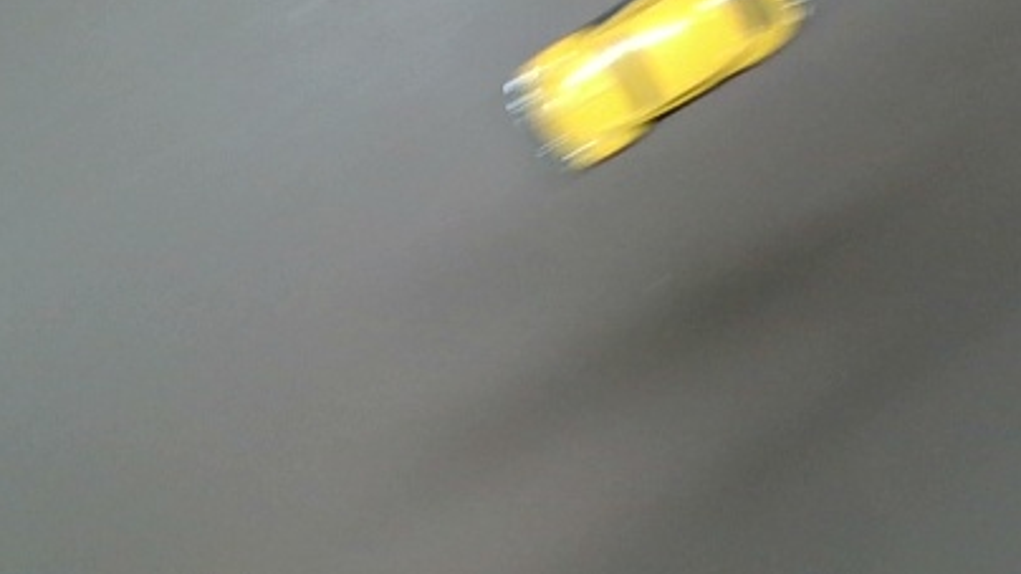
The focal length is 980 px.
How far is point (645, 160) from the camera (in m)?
0.40
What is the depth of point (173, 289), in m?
0.40
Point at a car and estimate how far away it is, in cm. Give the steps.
Pixel: (660, 54)
Edge pixels: (632, 0), (695, 98)
Size in pixels = √((695 − 632)² + (98 − 0)²) = 117 px
Physical size ≈ 4.4 cm
Depth = focal length × physical size ÷ size in pixels = 980 × 4.4 ÷ 117 = 36.9 cm
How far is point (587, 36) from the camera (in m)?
0.38
